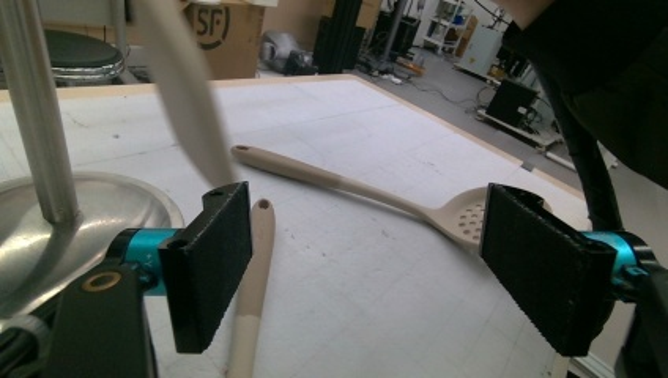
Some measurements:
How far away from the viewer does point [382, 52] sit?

357.4 centimetres

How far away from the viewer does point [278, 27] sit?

299.5 centimetres

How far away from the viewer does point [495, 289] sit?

30.8 centimetres

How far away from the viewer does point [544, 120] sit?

284.7 centimetres

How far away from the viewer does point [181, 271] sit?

6.6 centimetres

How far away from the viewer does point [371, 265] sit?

29.1 centimetres

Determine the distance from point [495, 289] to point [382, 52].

361.6 centimetres

